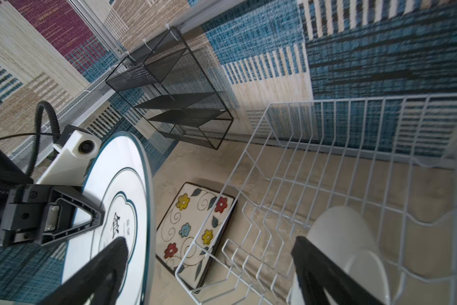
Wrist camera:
### Suppose the left side of the image were blacked out. Would the part of the top round plate near (117,186) be hidden?
yes

### Would turning the camera left swing it toward or away from the top round plate near (117,186)?
toward

